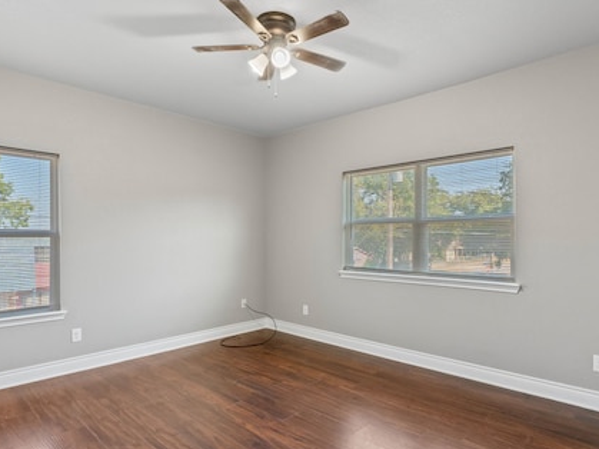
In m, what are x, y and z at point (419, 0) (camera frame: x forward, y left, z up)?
(2.36, -0.70, 1.31)

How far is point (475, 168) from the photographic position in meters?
3.52

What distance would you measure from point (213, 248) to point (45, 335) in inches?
75.0

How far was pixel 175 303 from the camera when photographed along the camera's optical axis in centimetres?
438

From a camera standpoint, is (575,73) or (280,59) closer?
(280,59)

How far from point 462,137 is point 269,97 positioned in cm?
186

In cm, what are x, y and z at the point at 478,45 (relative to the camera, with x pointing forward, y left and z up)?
(286, -128, 128)

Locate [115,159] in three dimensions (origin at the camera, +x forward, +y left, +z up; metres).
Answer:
(3.96, 1.82, 0.63)

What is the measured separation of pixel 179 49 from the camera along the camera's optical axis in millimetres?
2958

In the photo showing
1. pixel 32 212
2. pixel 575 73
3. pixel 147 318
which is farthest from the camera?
pixel 147 318

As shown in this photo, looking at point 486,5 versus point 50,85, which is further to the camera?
point 50,85

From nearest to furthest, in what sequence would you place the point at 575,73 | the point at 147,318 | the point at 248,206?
the point at 575,73 < the point at 147,318 < the point at 248,206

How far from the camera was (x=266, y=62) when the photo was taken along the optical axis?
2602mm

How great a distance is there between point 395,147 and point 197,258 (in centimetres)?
252

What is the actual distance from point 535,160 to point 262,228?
3.30 metres

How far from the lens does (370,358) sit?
4016 millimetres

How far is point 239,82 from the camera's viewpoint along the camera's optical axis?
3566 mm

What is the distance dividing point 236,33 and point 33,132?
80.3 inches

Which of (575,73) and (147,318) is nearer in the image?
(575,73)

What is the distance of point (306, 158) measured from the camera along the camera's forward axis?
16.0 feet

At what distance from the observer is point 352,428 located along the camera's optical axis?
2.57 metres

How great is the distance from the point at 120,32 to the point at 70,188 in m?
1.61

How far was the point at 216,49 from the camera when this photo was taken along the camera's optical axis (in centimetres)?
241
